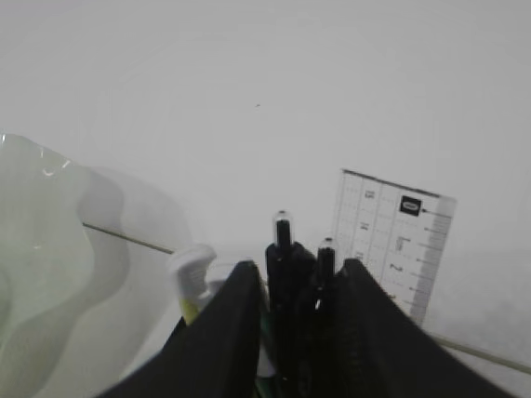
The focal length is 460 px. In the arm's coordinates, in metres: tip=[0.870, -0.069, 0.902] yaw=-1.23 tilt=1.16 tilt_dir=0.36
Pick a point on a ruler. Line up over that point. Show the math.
Ruler: at (391, 225)
Going straight down, the gripper lands at: (295, 285)
Error right in the image ≈ 0.025 m
Error up in the image ≈ 0.007 m
Image right, in the arm's axes = (cos(yaw), sin(yaw)) = (cos(-1.23), sin(-1.23)) = (0.334, -0.942)
Image up, in the arm's axes = (-sin(yaw), cos(yaw)) = (0.942, 0.334)
Move = error right × image right + error up × image up = 0.025 × (0.334, -0.942) + 0.007 × (0.942, 0.334) = (0.015, -0.021) m
Goal = tip + move = (0.870, -0.069) + (0.015, -0.021) = (0.885, -0.090) m
Distance to move = √(0.015² + (-0.021)²) = 0.026 m
Lined up already (within 0.02 m)? 0.026 ≥ 0.02, so no
